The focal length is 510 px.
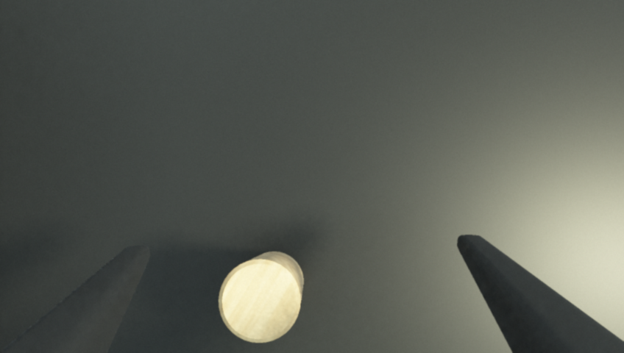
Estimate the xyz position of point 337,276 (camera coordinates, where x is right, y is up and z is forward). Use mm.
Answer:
(9, -38, 195)

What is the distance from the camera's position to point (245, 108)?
0.202 m

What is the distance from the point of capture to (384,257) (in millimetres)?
196

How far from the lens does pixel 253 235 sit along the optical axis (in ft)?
0.645

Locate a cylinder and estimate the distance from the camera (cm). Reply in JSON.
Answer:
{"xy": [261, 297], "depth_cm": 13.9}

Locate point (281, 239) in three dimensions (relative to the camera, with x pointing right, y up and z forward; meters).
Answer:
(-0.012, -0.024, 0.196)

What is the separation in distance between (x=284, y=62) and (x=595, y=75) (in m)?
0.124

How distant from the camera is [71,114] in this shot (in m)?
0.202

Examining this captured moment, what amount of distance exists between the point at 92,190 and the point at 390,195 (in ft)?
0.381

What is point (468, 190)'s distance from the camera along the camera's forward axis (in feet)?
0.651

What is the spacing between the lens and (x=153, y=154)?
0.656ft

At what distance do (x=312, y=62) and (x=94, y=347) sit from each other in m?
0.137

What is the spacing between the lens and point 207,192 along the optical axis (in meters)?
0.198

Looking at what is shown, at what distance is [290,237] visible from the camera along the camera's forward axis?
0.645ft

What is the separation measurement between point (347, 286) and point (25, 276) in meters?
0.123
